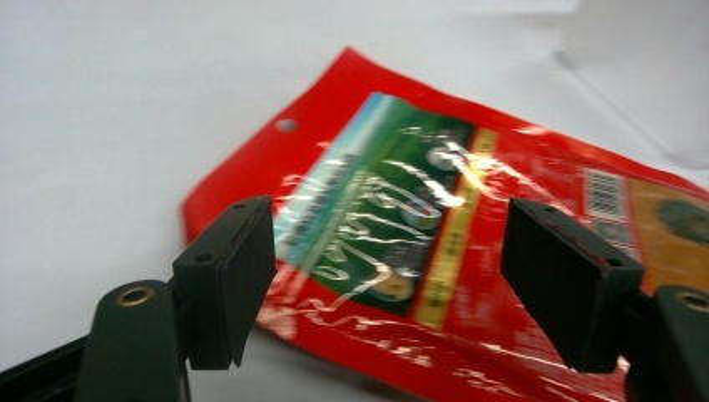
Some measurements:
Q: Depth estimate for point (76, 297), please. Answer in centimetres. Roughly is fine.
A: 12 centimetres
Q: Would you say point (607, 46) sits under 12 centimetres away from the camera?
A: no
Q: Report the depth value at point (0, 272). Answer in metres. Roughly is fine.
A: 0.12 metres
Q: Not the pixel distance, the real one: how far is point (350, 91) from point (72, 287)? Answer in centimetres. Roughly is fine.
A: 15 centimetres
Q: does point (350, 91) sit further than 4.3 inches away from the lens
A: yes
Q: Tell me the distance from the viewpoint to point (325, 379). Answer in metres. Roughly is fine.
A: 0.11 metres
